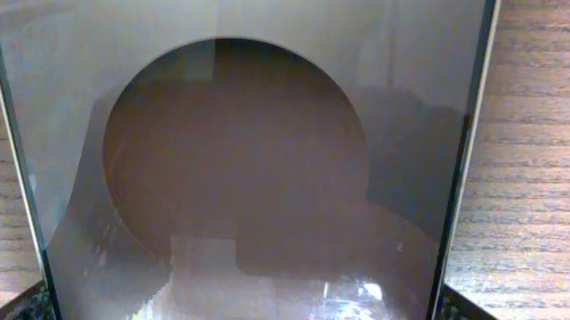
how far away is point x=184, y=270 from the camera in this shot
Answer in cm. 8.0 centimeters.
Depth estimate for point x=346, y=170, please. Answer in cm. 7.6 centimeters.
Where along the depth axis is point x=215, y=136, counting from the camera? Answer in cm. 7.1 centimeters.
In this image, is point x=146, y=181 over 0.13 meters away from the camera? No.
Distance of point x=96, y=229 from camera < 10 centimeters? Yes.
